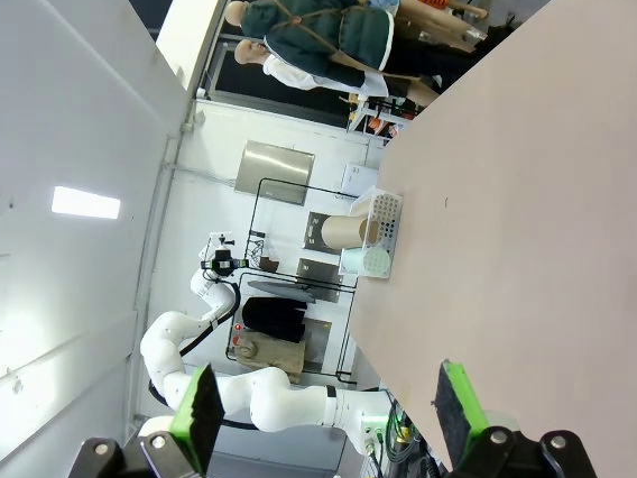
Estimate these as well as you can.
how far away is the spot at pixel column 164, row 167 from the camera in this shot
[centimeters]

400.0 cm, roughly.

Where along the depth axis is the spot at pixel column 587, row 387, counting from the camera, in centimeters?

I'd say 25.9 cm.

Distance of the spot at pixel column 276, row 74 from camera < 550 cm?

Yes

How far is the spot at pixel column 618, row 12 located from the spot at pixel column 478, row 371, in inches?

Roughly 16.5 in in a straight line.

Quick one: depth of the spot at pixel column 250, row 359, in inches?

155.0 in or so.

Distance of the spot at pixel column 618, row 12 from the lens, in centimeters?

It's about 26.5 cm away.

